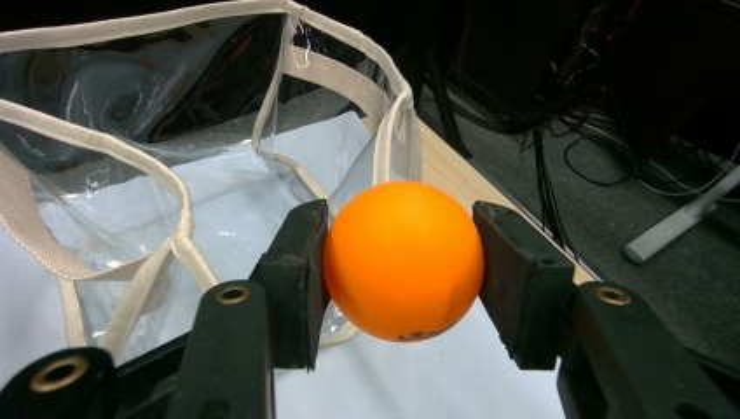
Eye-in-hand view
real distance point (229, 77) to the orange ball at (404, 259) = 30 cm.
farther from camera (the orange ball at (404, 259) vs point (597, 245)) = Point (597, 245).
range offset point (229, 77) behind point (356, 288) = 24 cm.
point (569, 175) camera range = 145 cm.
